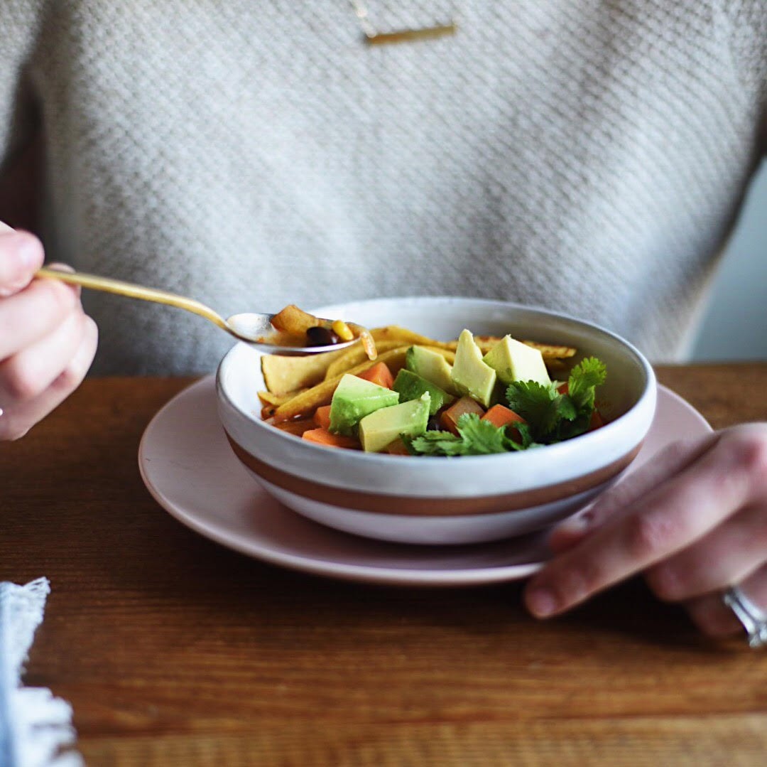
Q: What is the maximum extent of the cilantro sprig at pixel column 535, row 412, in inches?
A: 3.1 in
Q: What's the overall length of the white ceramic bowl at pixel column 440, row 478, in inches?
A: 5.7 in
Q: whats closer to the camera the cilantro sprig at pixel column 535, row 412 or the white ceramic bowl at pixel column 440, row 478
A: the white ceramic bowl
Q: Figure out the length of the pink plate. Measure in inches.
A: 8.3 in
